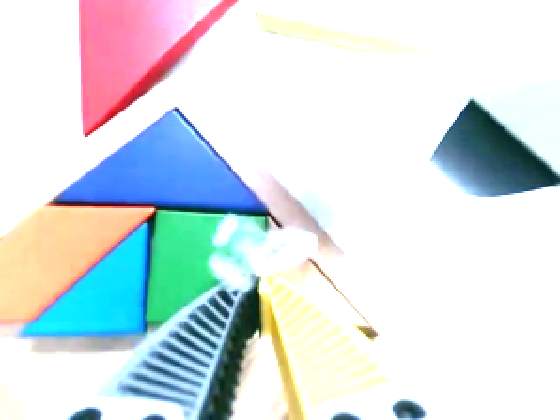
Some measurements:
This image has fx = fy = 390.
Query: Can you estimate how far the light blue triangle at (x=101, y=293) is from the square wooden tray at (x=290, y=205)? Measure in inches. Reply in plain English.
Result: Close to 2.6in.
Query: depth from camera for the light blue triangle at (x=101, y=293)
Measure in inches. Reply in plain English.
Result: That's 4.7in.
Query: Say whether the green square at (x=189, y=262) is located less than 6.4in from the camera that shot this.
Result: yes
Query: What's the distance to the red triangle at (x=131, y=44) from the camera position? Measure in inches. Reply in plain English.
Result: The red triangle at (x=131, y=44) sits about 5.5in away.
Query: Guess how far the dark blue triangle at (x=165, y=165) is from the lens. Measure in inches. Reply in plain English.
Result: Maybe 5.2in.
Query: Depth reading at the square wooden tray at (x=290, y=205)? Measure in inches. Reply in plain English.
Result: The depth is 5.3in.
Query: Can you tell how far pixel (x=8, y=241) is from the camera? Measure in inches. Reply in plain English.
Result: It's 4.7in away.
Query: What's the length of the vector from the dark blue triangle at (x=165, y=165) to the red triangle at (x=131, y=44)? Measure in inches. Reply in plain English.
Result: 1.9in or so.
